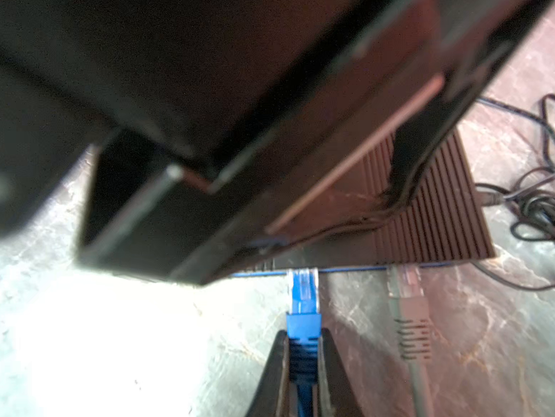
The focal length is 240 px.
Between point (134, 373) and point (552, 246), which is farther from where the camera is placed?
point (552, 246)

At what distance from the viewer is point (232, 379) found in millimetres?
98

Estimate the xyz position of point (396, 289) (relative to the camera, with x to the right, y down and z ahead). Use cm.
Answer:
(5.0, 3.2, 9.8)

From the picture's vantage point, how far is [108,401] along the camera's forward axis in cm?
9.5

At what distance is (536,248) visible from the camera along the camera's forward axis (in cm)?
12.1

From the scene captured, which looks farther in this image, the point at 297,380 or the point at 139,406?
the point at 139,406

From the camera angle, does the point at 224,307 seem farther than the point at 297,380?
Yes

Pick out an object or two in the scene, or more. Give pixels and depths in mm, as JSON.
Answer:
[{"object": "blue plastic network plug", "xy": [303, 291], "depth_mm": 95}, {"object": "ribbed black switch", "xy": [435, 210], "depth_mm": 94}]

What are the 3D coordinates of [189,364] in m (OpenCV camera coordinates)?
(-0.034, 0.057, 0.099)

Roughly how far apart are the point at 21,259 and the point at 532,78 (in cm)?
31.2

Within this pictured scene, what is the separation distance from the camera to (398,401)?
0.323 feet

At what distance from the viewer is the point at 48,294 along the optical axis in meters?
0.104

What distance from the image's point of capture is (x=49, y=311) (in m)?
0.102

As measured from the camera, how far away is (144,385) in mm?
97

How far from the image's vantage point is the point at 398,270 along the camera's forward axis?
0.099 metres

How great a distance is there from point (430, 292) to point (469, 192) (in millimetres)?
47

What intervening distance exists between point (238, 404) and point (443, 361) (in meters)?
0.089

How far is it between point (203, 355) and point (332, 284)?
0.059 meters
